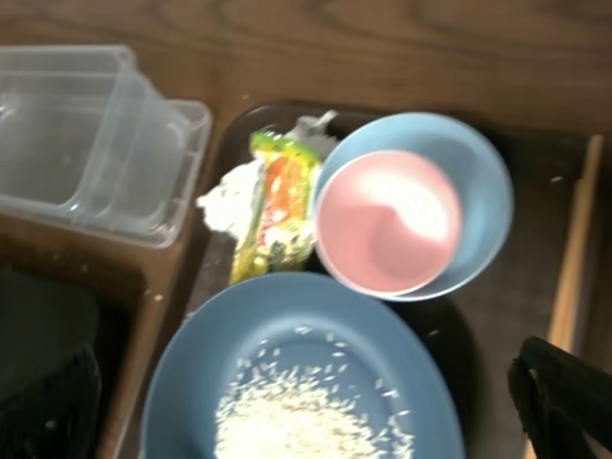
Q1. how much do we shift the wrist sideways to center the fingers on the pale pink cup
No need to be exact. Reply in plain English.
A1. 49mm to the right or so.

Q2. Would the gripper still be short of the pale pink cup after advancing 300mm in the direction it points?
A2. no

